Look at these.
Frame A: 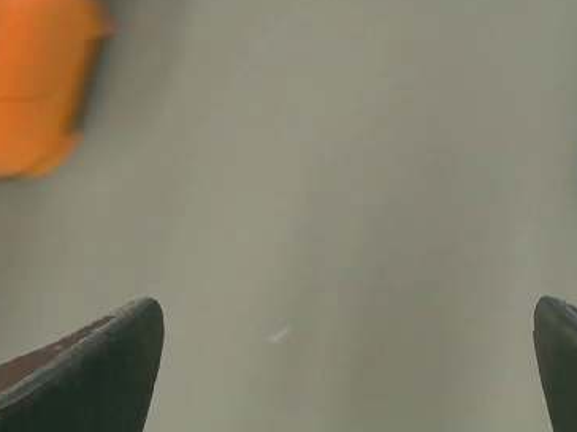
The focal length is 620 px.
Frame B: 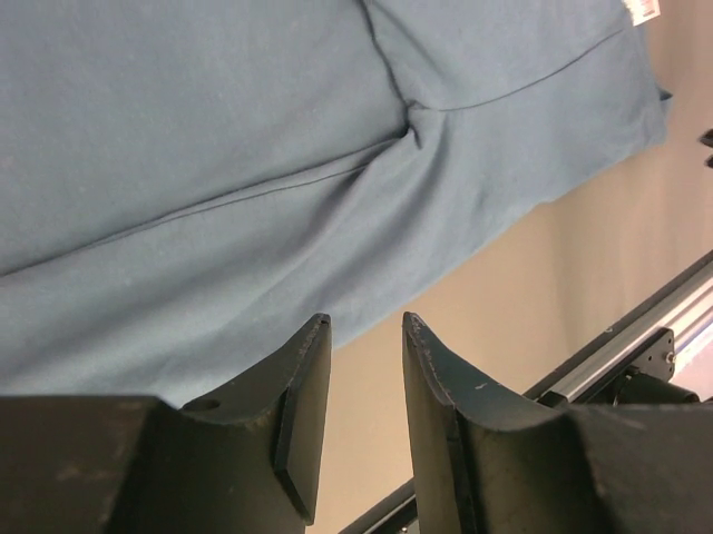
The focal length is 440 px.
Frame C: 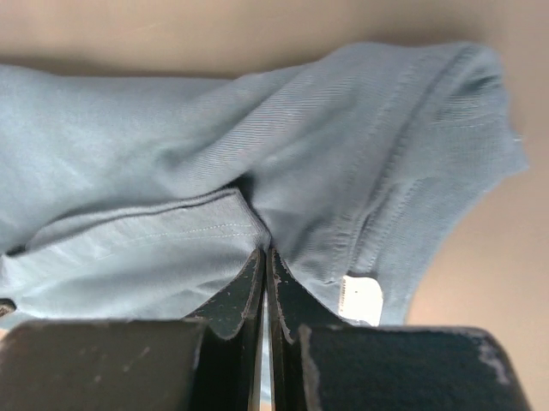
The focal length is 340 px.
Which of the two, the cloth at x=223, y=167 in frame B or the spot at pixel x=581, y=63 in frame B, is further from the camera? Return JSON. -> {"result": "spot at pixel x=581, y=63 in frame B"}
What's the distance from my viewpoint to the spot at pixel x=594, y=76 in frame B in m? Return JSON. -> {"result_m": 0.352}
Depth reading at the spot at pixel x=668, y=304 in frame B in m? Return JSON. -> {"result_m": 0.502}
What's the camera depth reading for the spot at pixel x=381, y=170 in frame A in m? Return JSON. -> {"result_m": 0.553}
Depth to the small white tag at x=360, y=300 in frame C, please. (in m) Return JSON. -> {"result_m": 0.157}
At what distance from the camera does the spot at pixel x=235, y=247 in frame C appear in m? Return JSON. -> {"result_m": 0.157}
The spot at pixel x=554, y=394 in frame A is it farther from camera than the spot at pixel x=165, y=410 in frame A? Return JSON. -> {"result": false}
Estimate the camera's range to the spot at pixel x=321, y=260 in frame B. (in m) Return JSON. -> {"result_m": 0.264}
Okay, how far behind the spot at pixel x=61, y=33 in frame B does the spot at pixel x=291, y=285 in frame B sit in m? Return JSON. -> {"result_m": 0.077}
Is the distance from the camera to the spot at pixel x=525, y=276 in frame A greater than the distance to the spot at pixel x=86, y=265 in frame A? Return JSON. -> {"result": false}
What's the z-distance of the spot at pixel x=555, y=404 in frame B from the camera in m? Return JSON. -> {"result_m": 0.413}
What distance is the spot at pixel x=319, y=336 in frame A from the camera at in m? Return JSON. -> {"result_m": 0.517}
